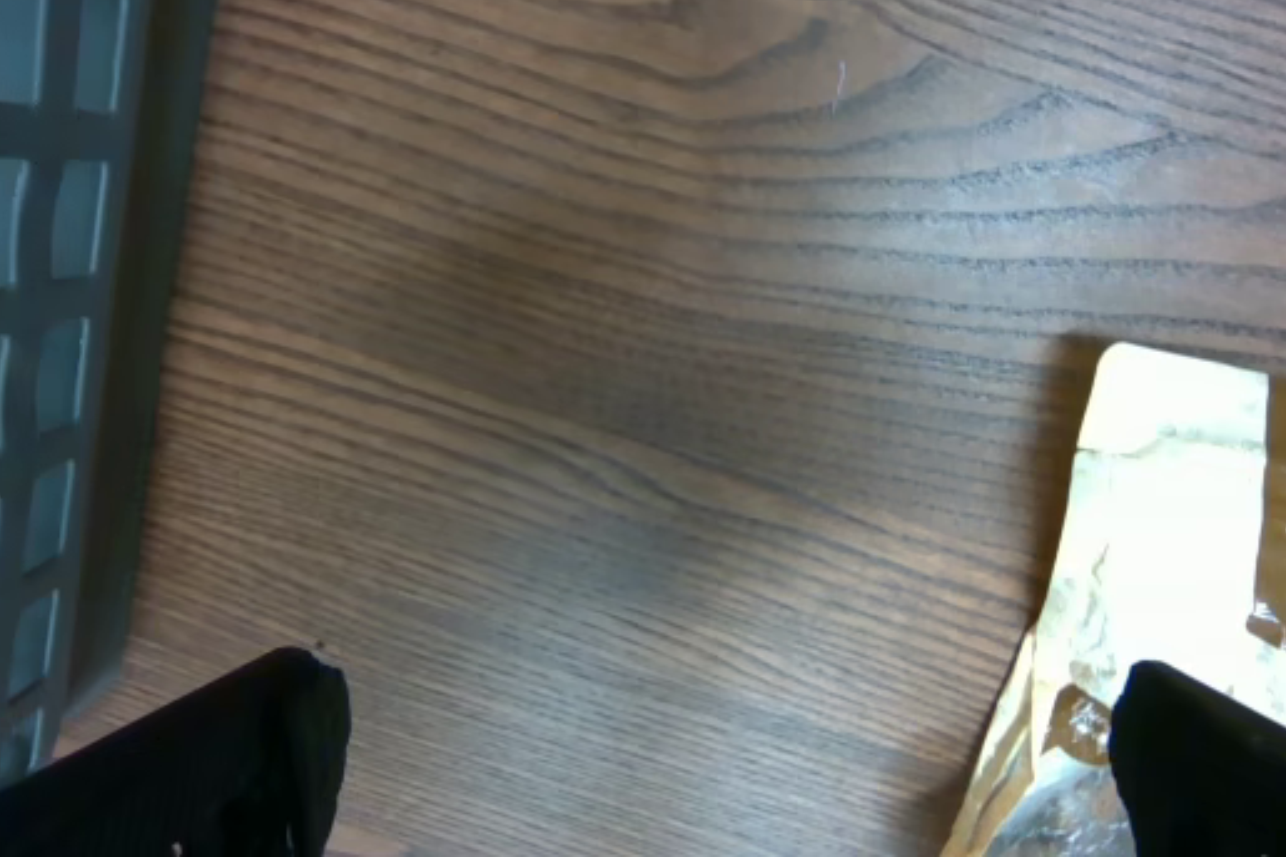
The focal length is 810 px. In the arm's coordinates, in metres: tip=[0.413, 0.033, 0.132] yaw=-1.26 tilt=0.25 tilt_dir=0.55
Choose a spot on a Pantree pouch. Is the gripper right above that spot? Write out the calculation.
Pantree pouch: pixel (1284, 561)
Spot straight below the gripper: (747, 424)
Gap right in the image ≈ 0.132 m
Gap up in the image ≈ -0.021 m
Image right, in the arm's axes = (cos(yaw), sin(yaw)) = (cos(-1.26), sin(-1.26)) = (0.306, -0.952)
Image up, in the arm's axes = (-sin(yaw), cos(yaw)) = (0.952, 0.306)
Move = gap right × image right + gap up × image up = 0.132 × (0.306, -0.952) + (-0.021) × (0.952, 0.306) = (0.020, -0.132) m
Goal = tip + move = (0.413, 0.033) + (0.020, -0.132) = (0.433, -0.099) m
Length of the move = √(0.020² + (-0.132)²) = 0.134 m
Lined up (within 0.02 m)? 0.134 ≥ 0.02, so no
